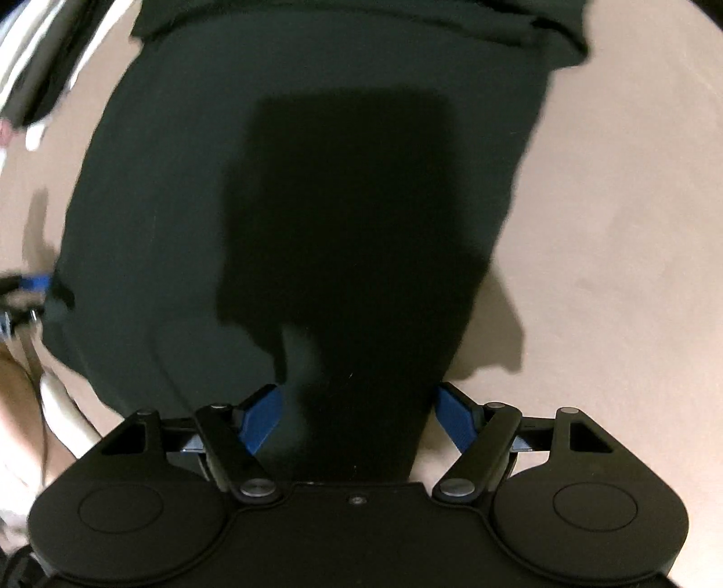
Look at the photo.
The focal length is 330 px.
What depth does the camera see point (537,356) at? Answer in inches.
I'd estimate 5.8 inches.

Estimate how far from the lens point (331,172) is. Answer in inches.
It's 6.0 inches away.

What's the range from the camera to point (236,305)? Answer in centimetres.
It's 18.4 centimetres away.

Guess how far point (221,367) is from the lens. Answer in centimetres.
About 19.2 centimetres.

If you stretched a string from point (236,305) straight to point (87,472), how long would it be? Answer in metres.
roughly 0.140 metres

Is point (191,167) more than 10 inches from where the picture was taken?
No.

